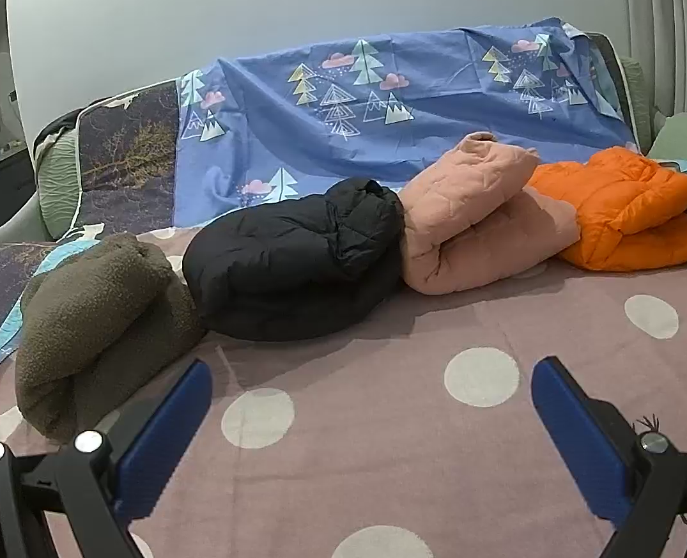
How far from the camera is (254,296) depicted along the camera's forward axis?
38.8 cm

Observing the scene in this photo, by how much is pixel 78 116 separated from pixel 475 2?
1489 millimetres

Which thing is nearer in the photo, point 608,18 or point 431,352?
point 431,352

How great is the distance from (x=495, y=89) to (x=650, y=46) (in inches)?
32.29

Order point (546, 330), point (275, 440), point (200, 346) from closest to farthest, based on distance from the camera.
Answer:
point (275, 440) → point (546, 330) → point (200, 346)

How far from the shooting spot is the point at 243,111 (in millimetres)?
1091

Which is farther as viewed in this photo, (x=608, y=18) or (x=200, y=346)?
(x=608, y=18)

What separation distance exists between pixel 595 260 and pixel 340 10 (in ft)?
3.747

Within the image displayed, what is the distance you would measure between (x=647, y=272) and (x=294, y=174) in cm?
92.3

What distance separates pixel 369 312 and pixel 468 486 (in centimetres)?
21.7

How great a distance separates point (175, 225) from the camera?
3.356 ft

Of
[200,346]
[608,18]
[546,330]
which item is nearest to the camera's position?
[546,330]

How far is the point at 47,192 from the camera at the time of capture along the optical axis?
119.6 centimetres

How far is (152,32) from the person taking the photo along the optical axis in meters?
1.093

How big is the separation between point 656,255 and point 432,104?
0.825 m

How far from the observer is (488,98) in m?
1.010

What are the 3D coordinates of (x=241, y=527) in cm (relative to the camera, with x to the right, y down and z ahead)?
(-7.8, 18.6, 24.5)

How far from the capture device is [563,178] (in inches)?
20.66

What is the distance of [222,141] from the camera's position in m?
1.083

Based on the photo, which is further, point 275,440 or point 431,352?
point 431,352

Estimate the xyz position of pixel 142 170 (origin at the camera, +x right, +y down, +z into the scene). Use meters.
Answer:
(-0.668, -0.342, 1.141)

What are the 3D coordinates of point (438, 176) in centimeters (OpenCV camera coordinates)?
(11.9, -12.9, 47.2)

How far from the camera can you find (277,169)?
1097 mm
